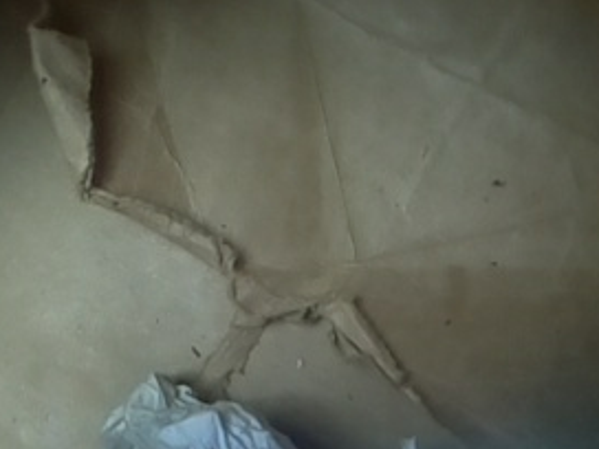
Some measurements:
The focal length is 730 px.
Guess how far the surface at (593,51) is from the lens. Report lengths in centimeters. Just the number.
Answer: 13.4
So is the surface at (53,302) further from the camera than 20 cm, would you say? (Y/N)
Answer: N
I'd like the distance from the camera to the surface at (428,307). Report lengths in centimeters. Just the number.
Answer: 13.2
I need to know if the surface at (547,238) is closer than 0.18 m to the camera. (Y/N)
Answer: Y
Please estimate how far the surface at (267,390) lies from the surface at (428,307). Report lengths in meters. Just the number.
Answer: 0.031
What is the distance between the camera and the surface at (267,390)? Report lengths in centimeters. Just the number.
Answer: 13.2
